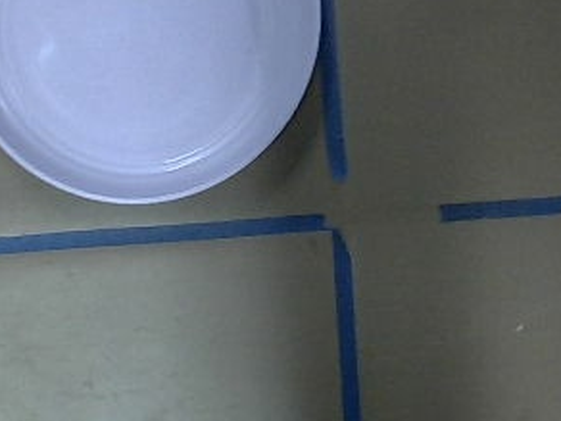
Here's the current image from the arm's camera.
**Question:** Can you tell if the point at (556, 54) is more than 100 cm away from the camera?
**Answer:** no

**Question:** distance the point at (500, 243) and the point at (219, 375)
(in cm) Leave out the unit.
**Answer:** 17.6

**Question:** At what distance from the camera does the point at (85, 131) appear? (in cm) Leave out the unit.
**Answer:** 49.7

